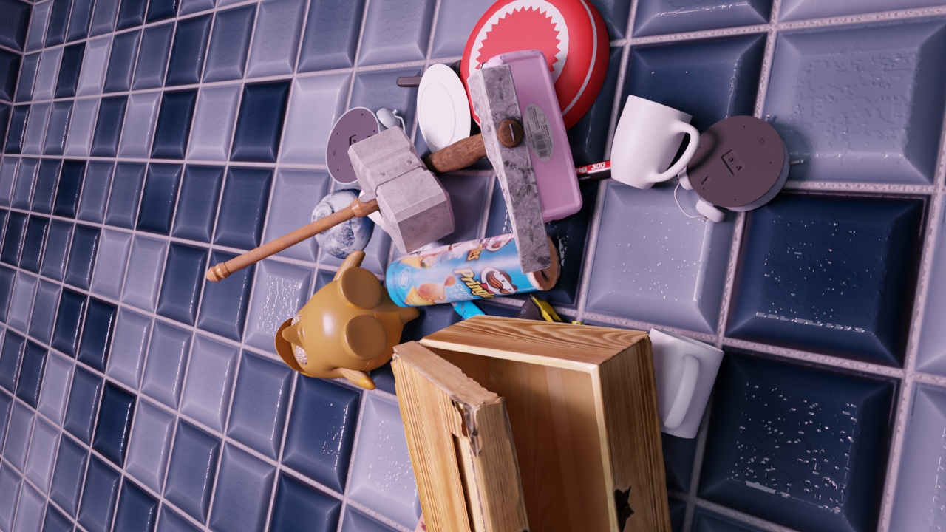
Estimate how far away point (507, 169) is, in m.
0.82
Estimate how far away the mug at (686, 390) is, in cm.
66.9
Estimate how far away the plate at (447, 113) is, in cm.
94.4
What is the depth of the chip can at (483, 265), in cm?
86.9
